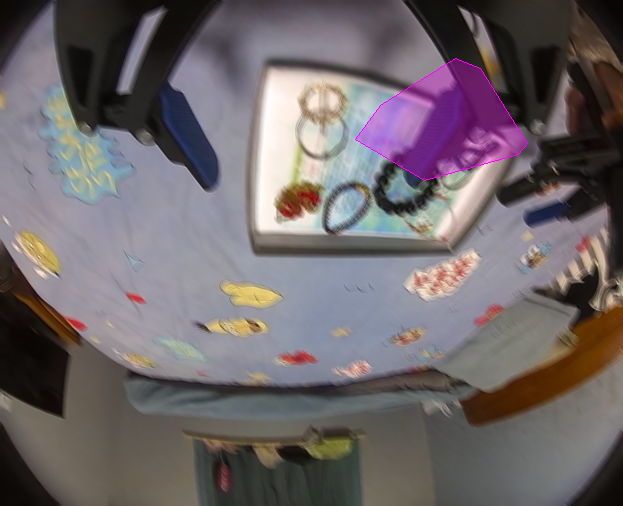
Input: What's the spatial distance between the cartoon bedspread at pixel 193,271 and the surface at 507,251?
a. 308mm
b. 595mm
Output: b
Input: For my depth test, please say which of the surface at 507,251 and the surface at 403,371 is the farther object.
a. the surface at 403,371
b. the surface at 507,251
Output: a
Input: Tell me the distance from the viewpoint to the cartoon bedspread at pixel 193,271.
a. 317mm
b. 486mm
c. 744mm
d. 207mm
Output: a
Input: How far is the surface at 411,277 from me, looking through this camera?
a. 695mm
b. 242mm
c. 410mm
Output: c
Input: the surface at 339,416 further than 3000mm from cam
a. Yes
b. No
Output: b
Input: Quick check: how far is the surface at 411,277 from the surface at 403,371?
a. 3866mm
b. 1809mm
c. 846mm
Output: c
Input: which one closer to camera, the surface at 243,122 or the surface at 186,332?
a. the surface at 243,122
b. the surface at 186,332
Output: a
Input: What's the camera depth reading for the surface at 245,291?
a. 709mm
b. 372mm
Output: b
